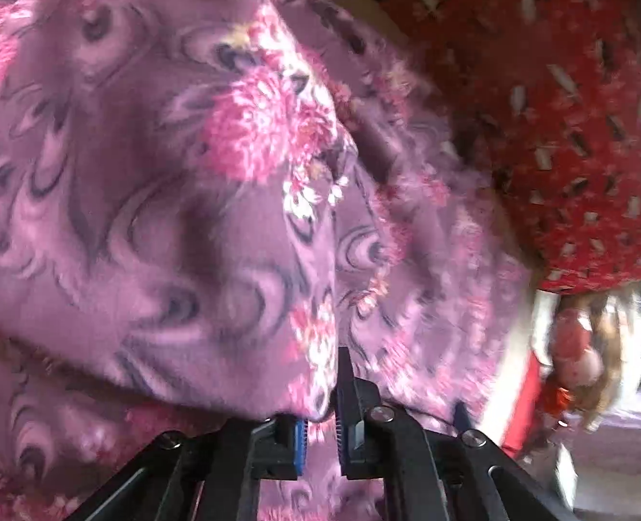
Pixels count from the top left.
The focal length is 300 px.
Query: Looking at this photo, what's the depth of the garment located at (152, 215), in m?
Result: 0.065 m
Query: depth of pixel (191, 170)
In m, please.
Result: 0.064 m
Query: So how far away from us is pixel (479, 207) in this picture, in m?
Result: 0.255 m
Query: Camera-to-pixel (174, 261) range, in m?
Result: 0.068 m
